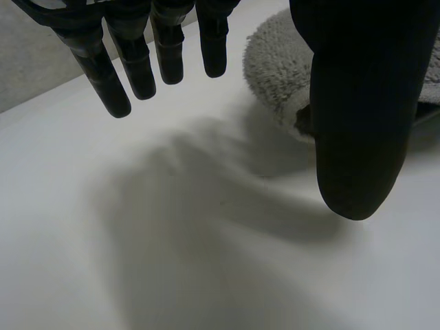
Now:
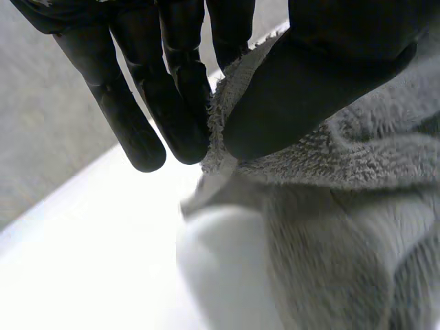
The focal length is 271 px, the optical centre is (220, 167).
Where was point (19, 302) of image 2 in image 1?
out of view
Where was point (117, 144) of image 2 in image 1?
[12, 109]
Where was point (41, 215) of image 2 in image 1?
out of view
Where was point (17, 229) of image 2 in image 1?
out of view
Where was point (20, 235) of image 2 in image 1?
out of view
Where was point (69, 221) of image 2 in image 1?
out of view
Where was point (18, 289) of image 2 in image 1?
out of view
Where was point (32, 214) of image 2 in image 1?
out of view
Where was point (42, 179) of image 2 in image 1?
out of view
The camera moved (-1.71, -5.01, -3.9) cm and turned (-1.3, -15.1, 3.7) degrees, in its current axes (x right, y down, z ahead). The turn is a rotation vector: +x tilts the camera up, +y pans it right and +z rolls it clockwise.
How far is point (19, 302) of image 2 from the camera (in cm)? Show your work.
Match in image 1: out of view, so can't triangulate
Depth ≈ 35.4 cm
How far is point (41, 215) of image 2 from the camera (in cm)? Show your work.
Match in image 1: out of view, so can't triangulate
Depth ≈ 54.3 cm
